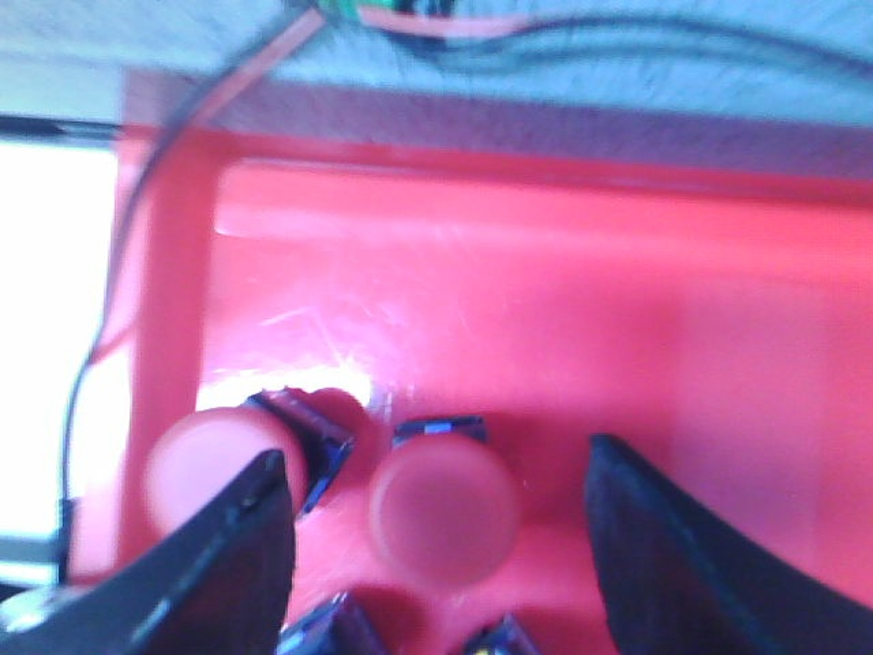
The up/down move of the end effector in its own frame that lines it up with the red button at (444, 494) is 1.2 inches down.
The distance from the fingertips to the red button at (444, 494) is 2.0 inches.
